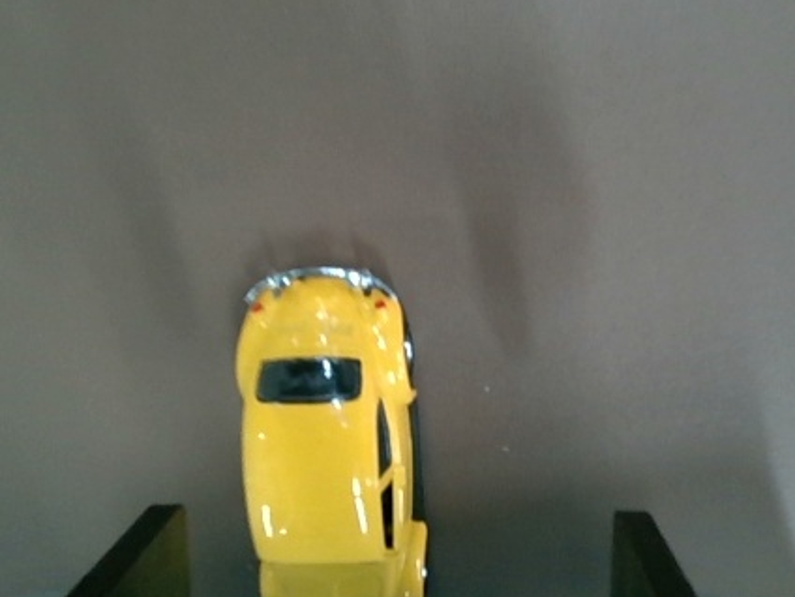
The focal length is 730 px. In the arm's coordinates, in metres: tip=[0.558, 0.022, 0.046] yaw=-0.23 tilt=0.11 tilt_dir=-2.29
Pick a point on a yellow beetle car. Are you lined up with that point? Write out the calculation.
Yellow beetle car: pixel (340, 535)
Where the gripper would land: (417, 472)
Gap right in the image ≈ -0.017 m
Gap up in the image ≈ -0.006 m
Image right, in the arm's axes = (cos(yaw), sin(yaw)) = (cos(-0.23), sin(-0.23)) = (0.974, -0.228)
Image up, in the arm's axes = (-sin(yaw), cos(yaw)) = (0.228, 0.974)
Move = gap right × image right + gap up × image up = -0.017 × (0.974, -0.228) + (-0.006) × (0.228, 0.974) = (-0.018, -0.002) m
Target = tip + move = (0.558, 0.022) + (-0.018, -0.002) = (0.540, 0.020) m
Distance to move = √((-0.018)² + (-0.002)²) = 0.018 m
Lined up (within 0.02 m)? 0.018 < 0.02, so yes
